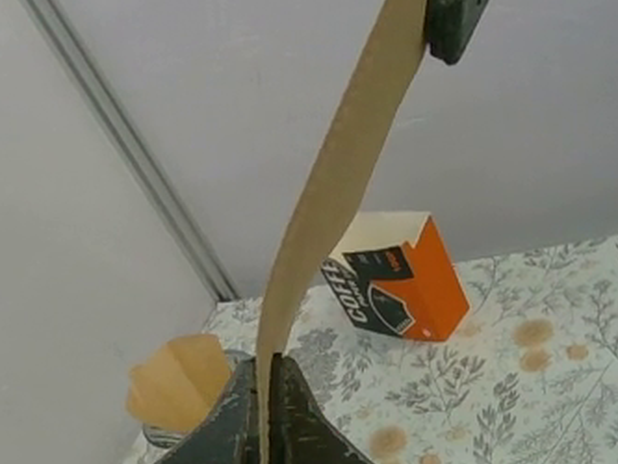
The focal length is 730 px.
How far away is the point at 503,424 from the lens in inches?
25.44

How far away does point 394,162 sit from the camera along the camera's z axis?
0.903 m

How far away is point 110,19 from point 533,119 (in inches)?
20.31

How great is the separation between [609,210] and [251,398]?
2.695 feet

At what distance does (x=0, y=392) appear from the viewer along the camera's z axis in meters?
0.739

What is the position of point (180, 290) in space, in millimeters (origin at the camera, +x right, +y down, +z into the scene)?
(-184, 84, 1031)

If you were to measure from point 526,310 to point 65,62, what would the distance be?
633 mm

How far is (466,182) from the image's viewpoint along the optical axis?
88.8cm

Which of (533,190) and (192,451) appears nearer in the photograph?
(192,451)

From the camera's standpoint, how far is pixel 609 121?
801 mm

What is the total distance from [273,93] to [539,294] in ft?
1.277

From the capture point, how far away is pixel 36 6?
0.895 metres

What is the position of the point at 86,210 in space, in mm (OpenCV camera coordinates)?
(-279, -26, 903)

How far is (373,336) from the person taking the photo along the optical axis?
0.833m

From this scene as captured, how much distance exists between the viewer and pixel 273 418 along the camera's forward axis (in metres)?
0.109

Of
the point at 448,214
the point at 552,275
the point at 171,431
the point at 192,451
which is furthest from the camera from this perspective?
the point at 448,214

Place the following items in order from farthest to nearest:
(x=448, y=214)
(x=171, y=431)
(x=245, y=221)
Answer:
(x=245, y=221) > (x=448, y=214) > (x=171, y=431)

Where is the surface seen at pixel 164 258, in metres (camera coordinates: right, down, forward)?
(-0.204, 0.038, 1.013)

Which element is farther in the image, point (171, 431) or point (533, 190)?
point (533, 190)

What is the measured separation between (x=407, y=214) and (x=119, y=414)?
1.408 ft

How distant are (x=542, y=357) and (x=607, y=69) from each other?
1.007 feet

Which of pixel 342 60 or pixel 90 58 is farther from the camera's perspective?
pixel 90 58

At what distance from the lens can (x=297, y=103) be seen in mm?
897
